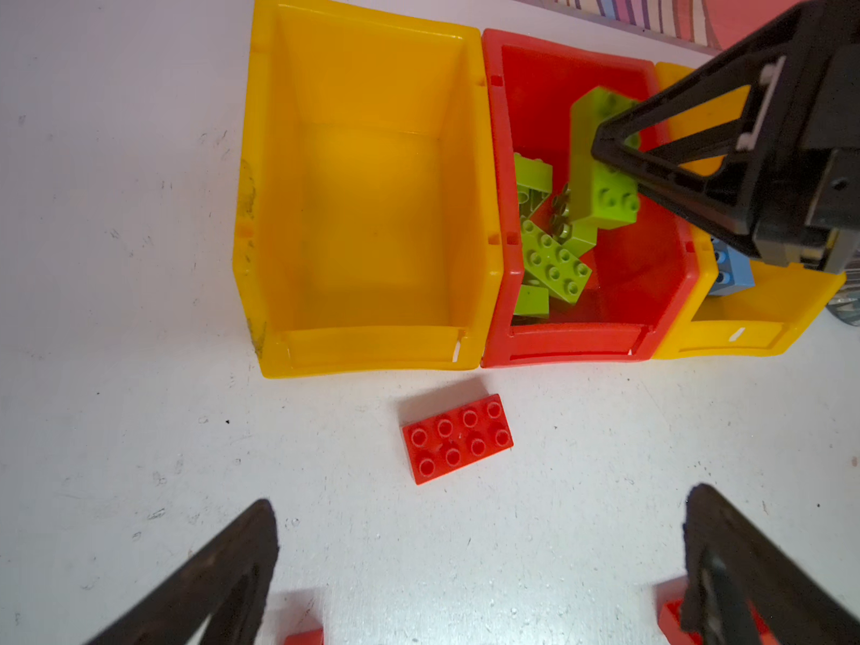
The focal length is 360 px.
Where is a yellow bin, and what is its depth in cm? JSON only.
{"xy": [367, 240], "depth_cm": 24.6}
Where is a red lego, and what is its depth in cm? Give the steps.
Pixel: (464, 435)
Edge pixels: (409, 456), (507, 421)
Size in the image = sqrt((507 - 409)^2 + (456 - 421)^2) = 104 px
Actual size: about 6.3 cm
Distance = focal length * actual size / size in the image = 360 * 6.3 / 104 = 21.8 cm
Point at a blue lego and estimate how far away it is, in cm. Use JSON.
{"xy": [740, 270], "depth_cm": 27.6}
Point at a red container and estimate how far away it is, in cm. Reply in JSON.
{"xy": [543, 74], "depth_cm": 23.1}
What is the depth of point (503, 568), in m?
0.226
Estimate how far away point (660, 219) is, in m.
0.222
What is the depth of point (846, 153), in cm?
10.6
